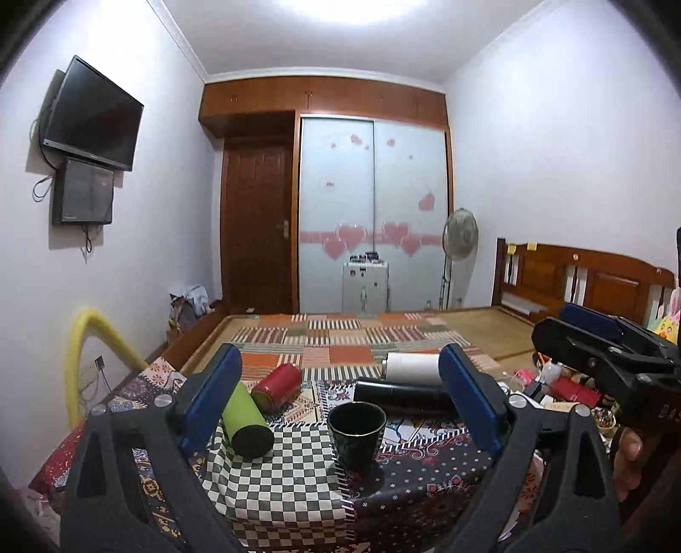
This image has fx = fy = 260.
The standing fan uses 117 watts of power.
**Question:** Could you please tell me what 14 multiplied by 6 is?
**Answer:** It is 84.

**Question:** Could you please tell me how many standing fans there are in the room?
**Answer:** There is one standing fan.

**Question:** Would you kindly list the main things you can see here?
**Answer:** I can see a wall-mounted screen, a brown door, sliding doors with hearts, a fan, a wooden headboard, a dark cup, several cylindrical objects, patterned cloths and a black gripper.

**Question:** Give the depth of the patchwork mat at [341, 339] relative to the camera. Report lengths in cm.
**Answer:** It's about 115.9 centimetres away.

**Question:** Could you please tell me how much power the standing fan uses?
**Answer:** 117 watts

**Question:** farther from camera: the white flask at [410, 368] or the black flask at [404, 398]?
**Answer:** I'd go with the white flask.

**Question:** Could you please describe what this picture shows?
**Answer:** It shows a bedroom seen from behind a black and blue gripper, with a cup and several cylinders on patterned cloths in front, and a door, sliding doors and a fan further back.

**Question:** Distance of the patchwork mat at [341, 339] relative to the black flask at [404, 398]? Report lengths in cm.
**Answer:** It comes to 79.9 centimetres.

